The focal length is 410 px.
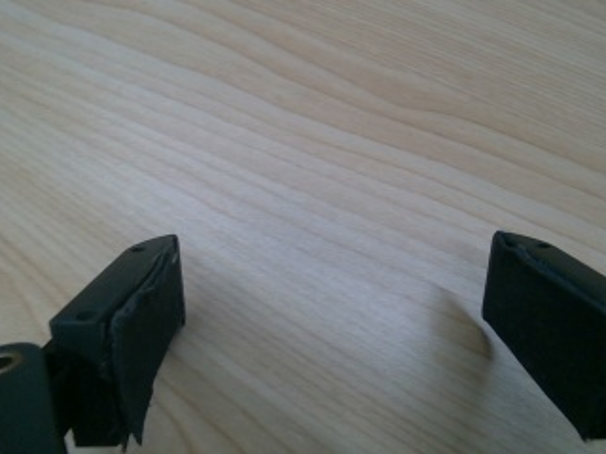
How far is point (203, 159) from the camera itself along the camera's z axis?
0.425 feet

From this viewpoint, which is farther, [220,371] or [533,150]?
[533,150]

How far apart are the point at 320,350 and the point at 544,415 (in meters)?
0.057

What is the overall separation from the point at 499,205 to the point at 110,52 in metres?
0.146

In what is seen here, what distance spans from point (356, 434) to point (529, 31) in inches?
6.67

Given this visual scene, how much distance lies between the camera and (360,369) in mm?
103

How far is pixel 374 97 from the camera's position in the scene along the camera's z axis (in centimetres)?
14.6

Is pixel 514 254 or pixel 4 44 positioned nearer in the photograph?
pixel 514 254

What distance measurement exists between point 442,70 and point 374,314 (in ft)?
0.328

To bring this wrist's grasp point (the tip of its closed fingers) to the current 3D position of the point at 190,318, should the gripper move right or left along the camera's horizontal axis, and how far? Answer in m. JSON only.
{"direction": "left", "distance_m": 0.037}

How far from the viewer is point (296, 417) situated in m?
0.097

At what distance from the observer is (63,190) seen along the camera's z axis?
0.401ft

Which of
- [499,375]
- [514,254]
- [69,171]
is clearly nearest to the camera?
[514,254]

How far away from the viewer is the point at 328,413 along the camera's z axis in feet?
0.321

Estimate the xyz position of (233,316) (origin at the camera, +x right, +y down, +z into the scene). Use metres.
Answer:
(-0.018, 0.023, 0.107)

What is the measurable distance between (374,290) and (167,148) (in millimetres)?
78

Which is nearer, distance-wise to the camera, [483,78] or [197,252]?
[197,252]

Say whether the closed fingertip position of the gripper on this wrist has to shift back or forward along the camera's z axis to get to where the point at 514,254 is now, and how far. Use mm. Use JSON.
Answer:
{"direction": "back", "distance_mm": 31}

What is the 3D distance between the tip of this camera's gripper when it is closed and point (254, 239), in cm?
2.3

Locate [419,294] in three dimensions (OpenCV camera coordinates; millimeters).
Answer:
(32, 18, 113)

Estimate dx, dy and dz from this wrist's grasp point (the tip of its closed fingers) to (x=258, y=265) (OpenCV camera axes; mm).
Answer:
(-20, 4, 2)

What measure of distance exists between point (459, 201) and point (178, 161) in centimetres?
8.8

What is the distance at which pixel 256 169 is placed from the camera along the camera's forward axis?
12.9cm

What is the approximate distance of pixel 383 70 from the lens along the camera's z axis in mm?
153

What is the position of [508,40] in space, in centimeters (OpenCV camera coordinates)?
(8.3, -7.6, 16.6)

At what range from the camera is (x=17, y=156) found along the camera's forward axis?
12.7 centimetres

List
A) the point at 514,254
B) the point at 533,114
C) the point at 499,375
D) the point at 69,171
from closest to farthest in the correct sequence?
the point at 514,254, the point at 499,375, the point at 69,171, the point at 533,114
